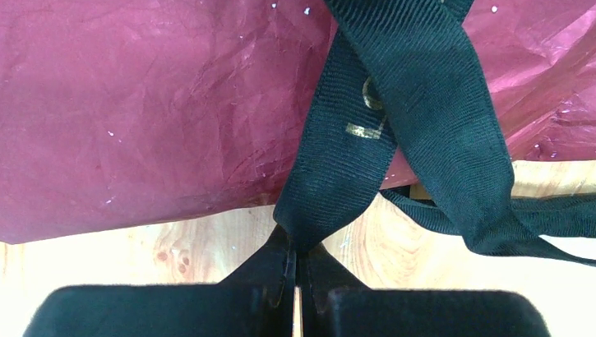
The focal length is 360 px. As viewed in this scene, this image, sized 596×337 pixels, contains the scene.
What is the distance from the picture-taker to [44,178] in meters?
0.115

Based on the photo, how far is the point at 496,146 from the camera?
3.89 inches

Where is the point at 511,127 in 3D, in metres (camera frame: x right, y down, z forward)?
(0.063, -0.012, 0.104)

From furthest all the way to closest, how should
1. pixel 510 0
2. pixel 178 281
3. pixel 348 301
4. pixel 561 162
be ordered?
pixel 178 281 > pixel 561 162 > pixel 510 0 > pixel 348 301

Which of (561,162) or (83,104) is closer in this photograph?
(83,104)

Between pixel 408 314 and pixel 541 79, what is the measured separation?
8.7 cm

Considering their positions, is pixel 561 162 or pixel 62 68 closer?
pixel 62 68

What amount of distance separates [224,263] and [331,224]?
7.5cm

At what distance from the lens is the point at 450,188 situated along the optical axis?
10.6 cm

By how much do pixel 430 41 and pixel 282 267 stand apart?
66mm

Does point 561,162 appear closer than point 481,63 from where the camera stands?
No

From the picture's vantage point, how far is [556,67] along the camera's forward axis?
90mm

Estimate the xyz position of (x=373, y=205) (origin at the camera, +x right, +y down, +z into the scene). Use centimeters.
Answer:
(3.1, 1.5, 14.4)

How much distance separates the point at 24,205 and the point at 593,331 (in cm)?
24.3

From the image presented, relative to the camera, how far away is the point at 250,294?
0.123ft

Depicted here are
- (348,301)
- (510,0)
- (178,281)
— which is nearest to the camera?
(348,301)

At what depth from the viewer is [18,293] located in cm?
18.3

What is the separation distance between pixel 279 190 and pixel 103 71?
61mm

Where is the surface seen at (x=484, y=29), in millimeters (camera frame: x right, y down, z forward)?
(45, -34, 87)

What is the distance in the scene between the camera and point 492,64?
89 mm

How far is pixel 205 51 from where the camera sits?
0.096 m

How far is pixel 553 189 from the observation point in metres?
0.133

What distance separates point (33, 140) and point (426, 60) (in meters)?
0.117
